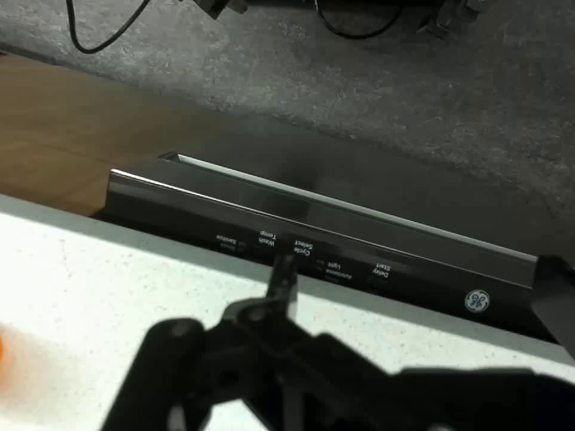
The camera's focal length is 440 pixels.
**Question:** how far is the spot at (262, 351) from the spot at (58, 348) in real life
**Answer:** The distance from the spot at (58, 348) to the spot at (262, 351) is 295 mm.

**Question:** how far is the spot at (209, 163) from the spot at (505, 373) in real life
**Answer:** The distance from the spot at (505, 373) to the spot at (209, 163) is 378 mm.

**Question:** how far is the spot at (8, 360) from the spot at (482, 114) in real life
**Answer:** The distance from the spot at (482, 114) to the spot at (8, 360) is 1075 mm.

